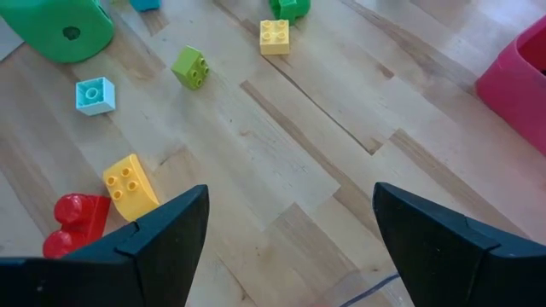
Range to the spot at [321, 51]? Approximately 31.8 centimeters.
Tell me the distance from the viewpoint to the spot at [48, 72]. Approximately 33.6 centimeters.
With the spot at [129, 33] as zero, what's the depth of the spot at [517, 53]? Approximately -11.5 centimeters.
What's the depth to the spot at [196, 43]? Approximately 33.3 centimeters.
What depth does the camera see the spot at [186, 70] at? Approximately 28.6 centimeters.
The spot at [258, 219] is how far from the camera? Approximately 26.9 centimeters.
